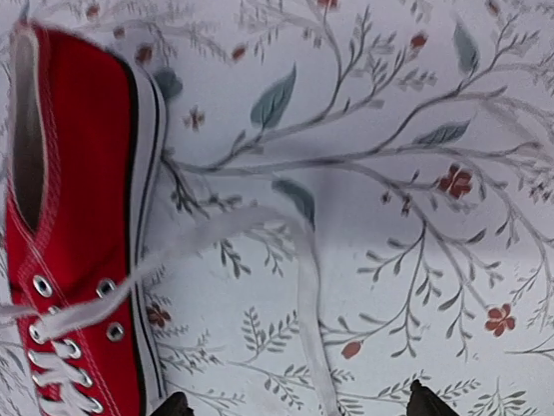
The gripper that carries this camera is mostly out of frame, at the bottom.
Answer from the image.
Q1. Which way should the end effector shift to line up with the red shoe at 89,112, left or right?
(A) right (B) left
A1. (B) left

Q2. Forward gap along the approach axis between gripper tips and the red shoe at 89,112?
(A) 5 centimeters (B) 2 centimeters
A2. (A) 5 centimeters

